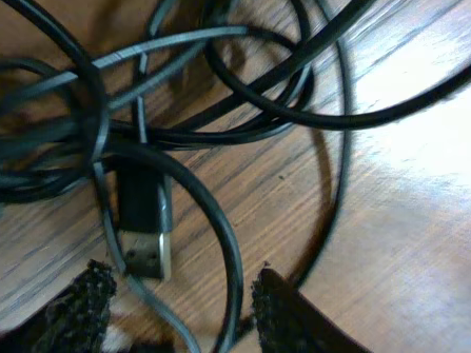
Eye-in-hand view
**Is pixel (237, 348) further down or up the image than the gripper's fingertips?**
Pixel (237, 348) is further down in the image.

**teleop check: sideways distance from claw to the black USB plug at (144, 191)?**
0.013 meters left, roughly.

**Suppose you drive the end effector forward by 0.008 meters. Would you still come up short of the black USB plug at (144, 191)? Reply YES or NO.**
YES

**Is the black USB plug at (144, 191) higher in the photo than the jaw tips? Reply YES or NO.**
YES.

